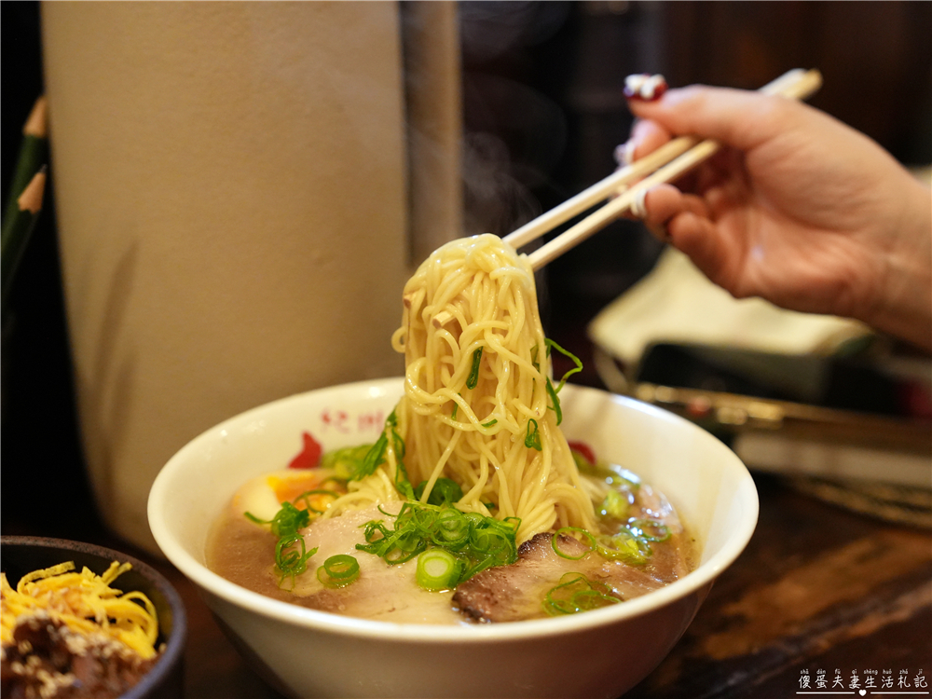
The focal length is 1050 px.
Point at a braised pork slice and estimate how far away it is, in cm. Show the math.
Position in the image: (546, 573)
Opposite edges: (453, 596), (678, 566)
Size in pixels = √((678 - 453)² + (596 - 566)²) = 227 px
Actual size ≈ 7.2 cm
Depth = focal length × actual size / size in pixels = 1050 × 7.2 / 227 = 33.3 cm
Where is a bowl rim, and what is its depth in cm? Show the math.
Position in the image: (422, 628)
Opposite edges: (161, 549), (739, 554)
Size in pixels = √((739 - 161)² + (554 - 549)²) = 578 px
Actual size ≈ 15.8 cm
Depth = focal length × actual size / size in pixels = 1050 × 15.8 / 578 = 28.7 cm
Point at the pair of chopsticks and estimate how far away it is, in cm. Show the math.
Position in the image: (645, 169)
Opposite edges: (513, 247), (818, 74)
Size in pixels = √((818 - 513)² + (247 - 74)²) = 351 px
Actual size ≈ 14.7 cm
Depth = focal length × actual size / size in pixels = 1050 × 14.7 / 351 = 44.0 cm
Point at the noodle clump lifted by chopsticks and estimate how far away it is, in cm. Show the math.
Position in the image: (479, 394)
Opposite edges: (454, 240), (518, 540)
Size in pixels = √((518 - 454)² + (540 - 240)²) = 307 px
Actual size ≈ 10.8 cm
Depth = focal length × actual size / size in pixels = 1050 × 10.8 / 307 = 36.9 cm
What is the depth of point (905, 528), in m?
0.452
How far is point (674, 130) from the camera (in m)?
0.471
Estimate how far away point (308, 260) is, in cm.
39.7
